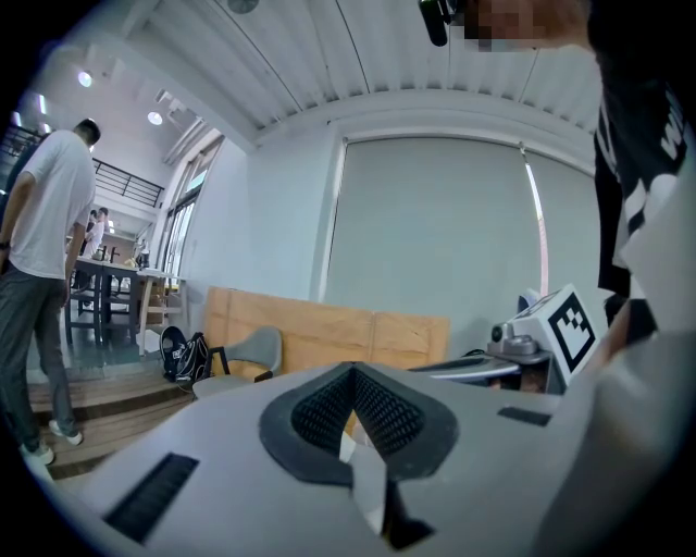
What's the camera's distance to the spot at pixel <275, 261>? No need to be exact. 47 in
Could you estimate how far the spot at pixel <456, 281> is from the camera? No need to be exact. 40 in
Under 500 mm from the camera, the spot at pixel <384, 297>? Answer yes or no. no
